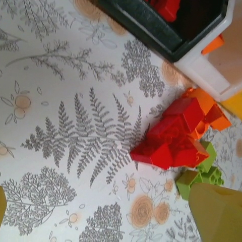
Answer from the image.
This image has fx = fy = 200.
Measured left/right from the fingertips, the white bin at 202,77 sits 14.3 centimeters right.
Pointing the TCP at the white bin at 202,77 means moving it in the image up.
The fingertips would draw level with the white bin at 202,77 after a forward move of 19.1 centimeters.
